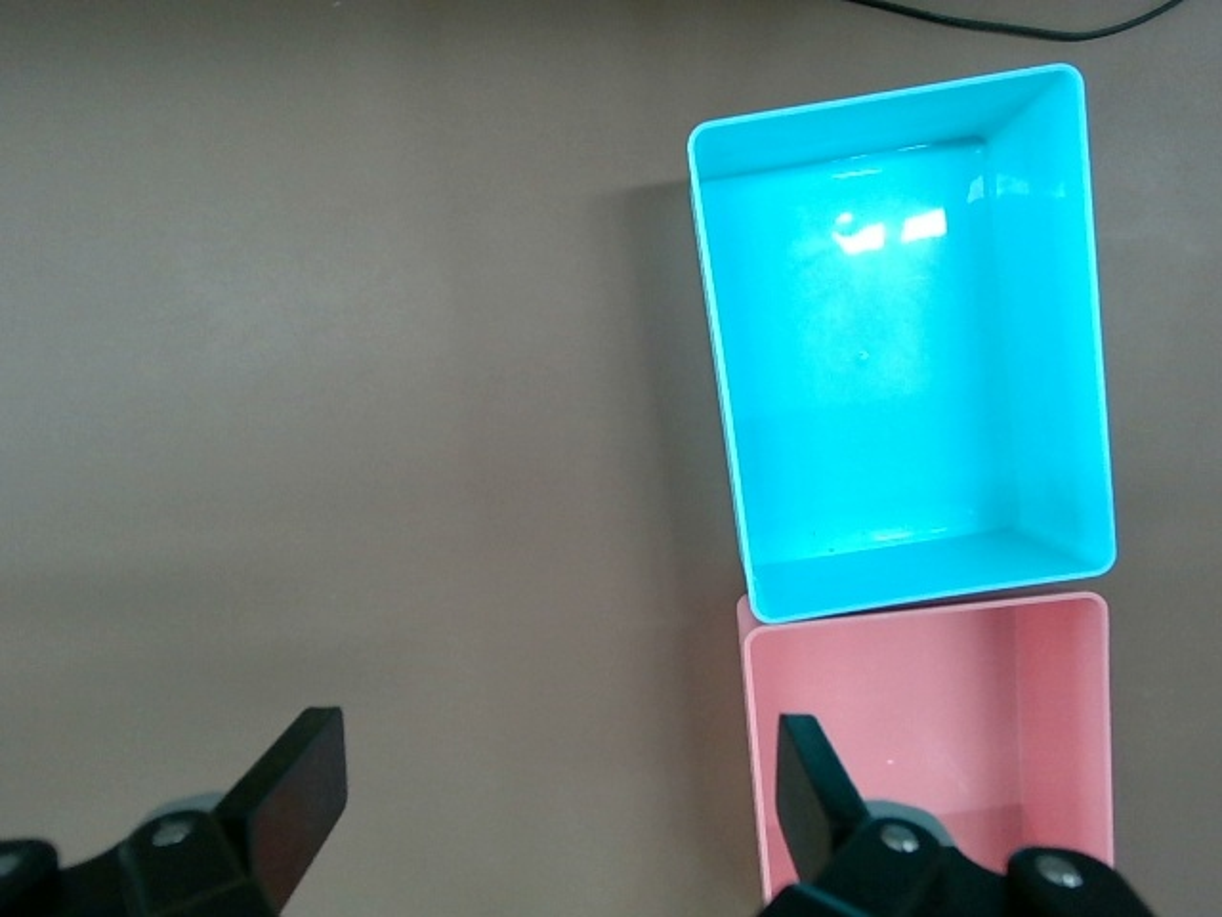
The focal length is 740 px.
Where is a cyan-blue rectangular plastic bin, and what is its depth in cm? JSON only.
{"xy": [898, 239], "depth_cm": 55.6}
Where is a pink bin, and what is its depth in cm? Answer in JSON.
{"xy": [961, 711], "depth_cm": 59.3}
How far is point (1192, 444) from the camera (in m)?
0.56
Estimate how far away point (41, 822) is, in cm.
61.9
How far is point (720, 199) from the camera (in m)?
0.56
